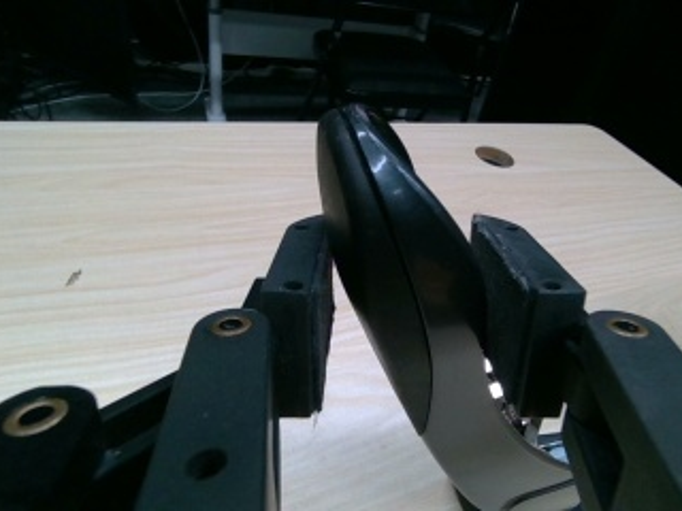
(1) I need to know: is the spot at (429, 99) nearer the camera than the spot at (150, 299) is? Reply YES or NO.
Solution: NO
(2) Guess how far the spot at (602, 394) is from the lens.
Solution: ~2.5 in
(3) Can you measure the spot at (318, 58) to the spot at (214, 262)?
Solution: ~44.7 in
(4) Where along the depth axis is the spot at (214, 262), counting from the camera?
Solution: ~13.9 in
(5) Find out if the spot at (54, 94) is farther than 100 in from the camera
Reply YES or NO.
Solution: NO
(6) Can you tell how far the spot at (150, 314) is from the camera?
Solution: ~12.2 in
